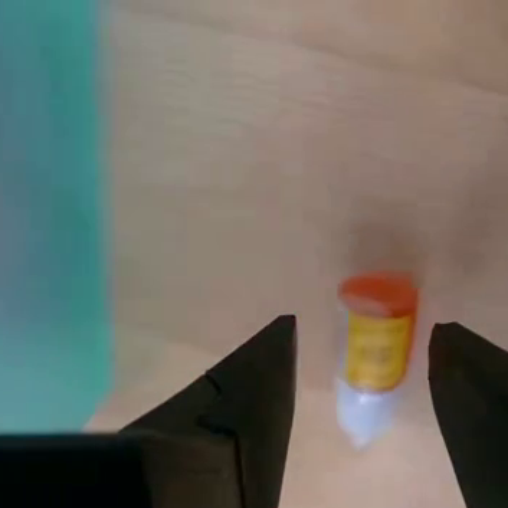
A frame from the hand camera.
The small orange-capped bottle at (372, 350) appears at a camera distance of 11 cm.
